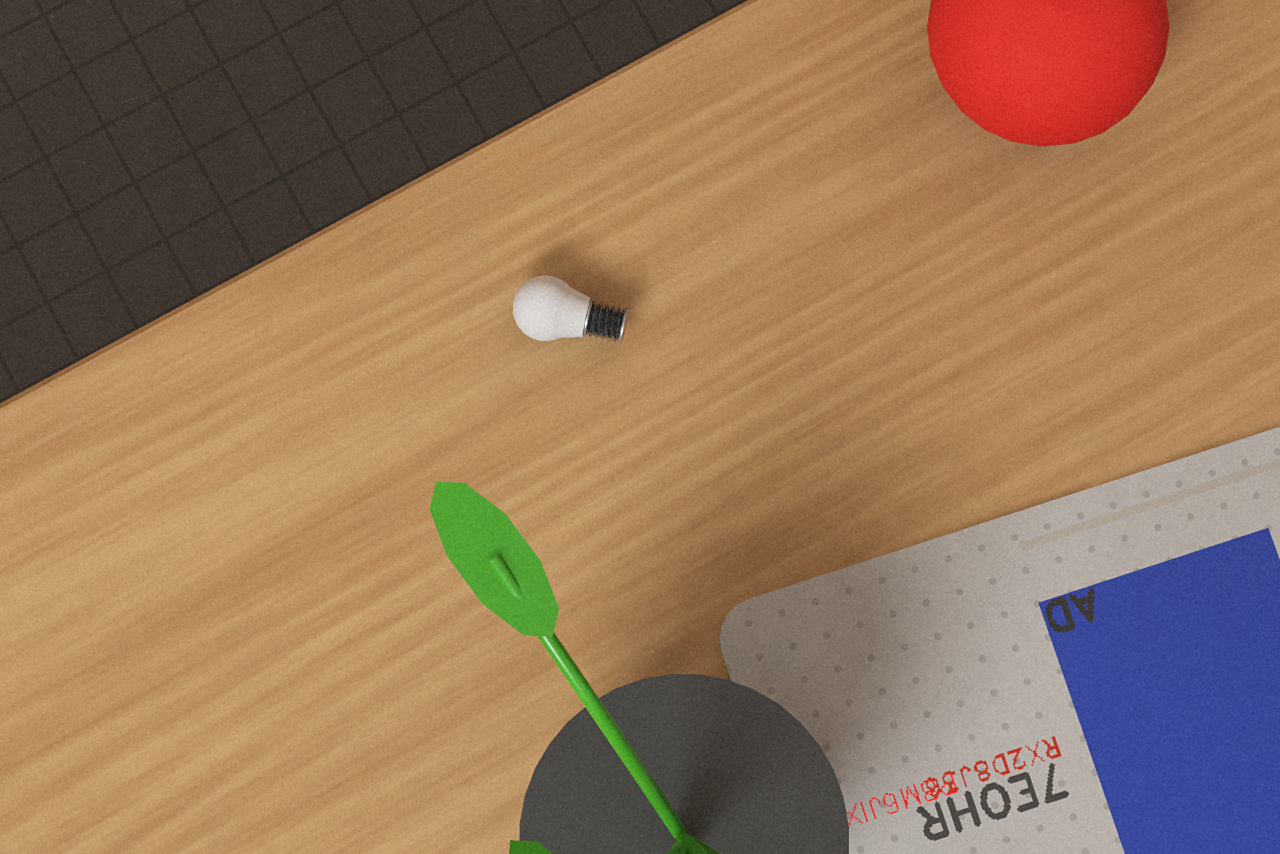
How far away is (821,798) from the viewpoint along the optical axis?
2.288 feet

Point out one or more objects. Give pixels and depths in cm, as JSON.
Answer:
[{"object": "bulb", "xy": [564, 312], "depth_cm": 78.0}]

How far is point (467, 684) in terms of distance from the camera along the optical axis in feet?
2.566

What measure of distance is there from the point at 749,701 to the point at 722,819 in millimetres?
32

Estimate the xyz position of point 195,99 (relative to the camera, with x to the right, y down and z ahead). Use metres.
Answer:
(-0.279, -0.206, 1.637)

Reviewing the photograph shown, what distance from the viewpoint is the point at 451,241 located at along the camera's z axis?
80.0cm

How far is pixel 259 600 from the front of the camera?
2.576ft

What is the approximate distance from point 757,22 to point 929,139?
6.5 centimetres

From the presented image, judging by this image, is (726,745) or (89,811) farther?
(89,811)

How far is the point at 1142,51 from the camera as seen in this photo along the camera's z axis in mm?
753

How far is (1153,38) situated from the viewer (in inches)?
29.73

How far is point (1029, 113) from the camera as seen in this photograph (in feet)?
2.484

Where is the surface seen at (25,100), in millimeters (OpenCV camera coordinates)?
(-386, -205, 1636)

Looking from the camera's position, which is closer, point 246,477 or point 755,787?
point 755,787

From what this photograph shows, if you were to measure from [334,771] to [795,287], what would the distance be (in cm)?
20.2

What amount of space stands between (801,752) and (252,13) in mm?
1048

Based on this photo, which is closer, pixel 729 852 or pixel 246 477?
pixel 729 852

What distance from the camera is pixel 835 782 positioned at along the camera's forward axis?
0.698 meters
